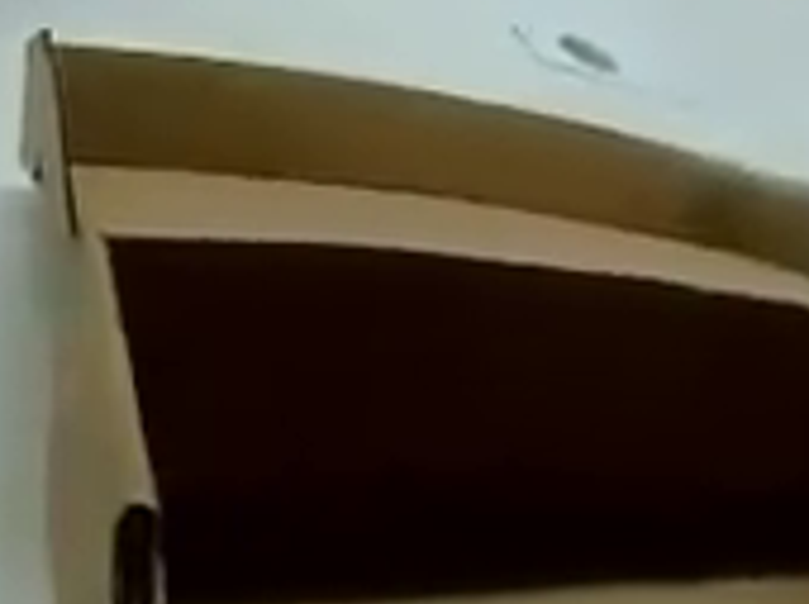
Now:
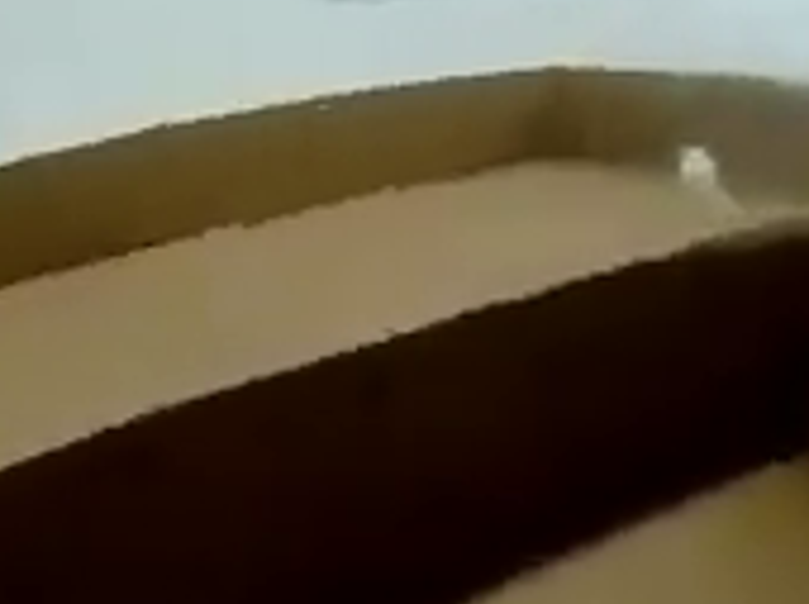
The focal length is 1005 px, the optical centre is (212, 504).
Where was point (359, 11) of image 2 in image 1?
[565, 80]
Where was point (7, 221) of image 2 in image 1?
[218, 116]
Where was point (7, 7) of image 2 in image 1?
out of view
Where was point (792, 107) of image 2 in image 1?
out of view
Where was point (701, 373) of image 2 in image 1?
out of view
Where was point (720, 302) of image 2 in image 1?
out of view
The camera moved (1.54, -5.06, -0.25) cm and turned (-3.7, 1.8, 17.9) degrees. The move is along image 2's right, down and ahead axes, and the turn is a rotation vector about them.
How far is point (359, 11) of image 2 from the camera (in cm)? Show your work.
In image 1: (565, 80)
Lens distortion: too large to triangulate
Estimated depth ≈ 48.8 cm
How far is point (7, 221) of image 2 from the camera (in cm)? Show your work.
In image 1: (218, 116)
Lens distortion: too large to triangulate
Estimated depth ≈ 31.0 cm
